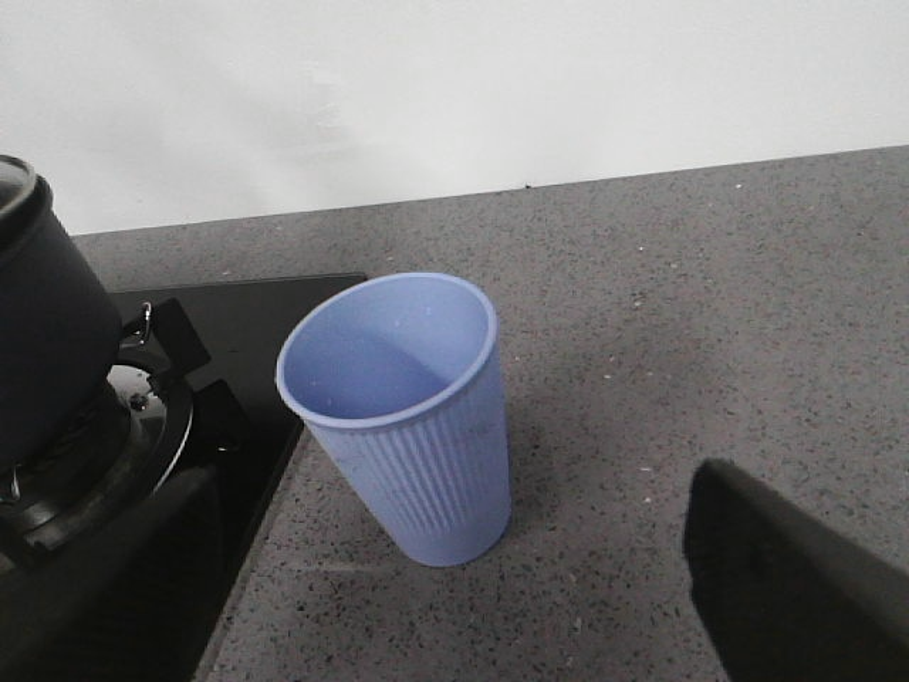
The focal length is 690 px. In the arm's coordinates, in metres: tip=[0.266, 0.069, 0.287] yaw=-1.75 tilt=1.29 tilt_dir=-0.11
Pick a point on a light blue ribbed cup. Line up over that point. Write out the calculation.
Light blue ribbed cup: pixel (389, 372)
Going straight down, the gripper lands: below the image
Offset right in the image ≈ -0.054 m
Offset up in the image ≈ 0.153 m
Image right, in the arm's axes = (cos(yaw), sin(yaw)) = (cos(-1.75), sin(-1.75)) = (-0.178, -0.984)
Image up, in the arm's axes = (-sin(yaw), cos(yaw)) = (0.984, -0.178)
Move = offset right * image right + offset up * image up = -0.054 * (-0.178, -0.984) + 0.153 * (0.984, -0.178) = (0.160, 0.026) m
Goal = tip + move = (0.266, 0.069) + (0.160, 0.026) = (0.426, 0.095) m
Length of the move = sqrt(0.160^2 + 0.026^2) = 0.162 m
Already lined up (within 0.02 m)? 0.162 >= 0.02, so no
